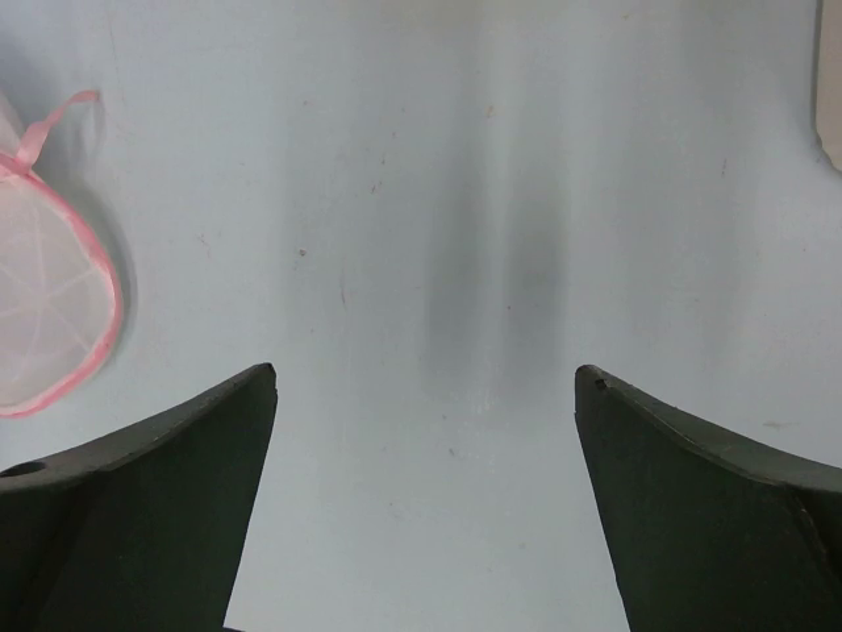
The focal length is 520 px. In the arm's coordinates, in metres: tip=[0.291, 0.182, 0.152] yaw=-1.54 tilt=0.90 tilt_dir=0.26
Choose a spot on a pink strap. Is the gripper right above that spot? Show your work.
Pink strap: pixel (19, 165)
Going straight down, the gripper lands at: (496, 345)
Offset right in the picture ≈ -0.271 m
Offset up in the picture ≈ 0.106 m
Picture right, in the arm's axes = (cos(yaw), sin(yaw)) = (cos(-1.54), sin(-1.54)) = (0.031, -1.000)
Picture up, in the arm's axes = (-sin(yaw), cos(yaw)) = (1.000, 0.031)
Move = offset right × picture right + offset up × picture up = -0.271 × (0.031, -1.000) + 0.106 × (1.000, 0.031) = (0.098, 0.274) m
Goal = tip + move = (0.291, 0.182) + (0.098, 0.274) = (0.389, 0.456) m
Length of the move = √(0.098² + 0.274²) = 0.291 m
Lined up (within 0.02 m)? 0.291 ≥ 0.02, so no
